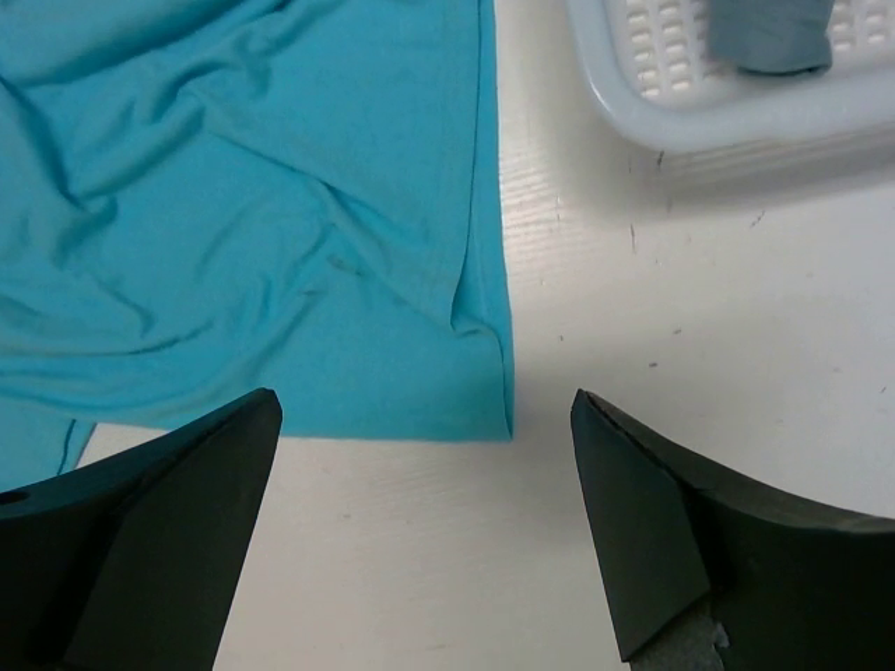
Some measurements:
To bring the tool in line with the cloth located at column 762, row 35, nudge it right.
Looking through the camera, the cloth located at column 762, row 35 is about 0.257 m away.
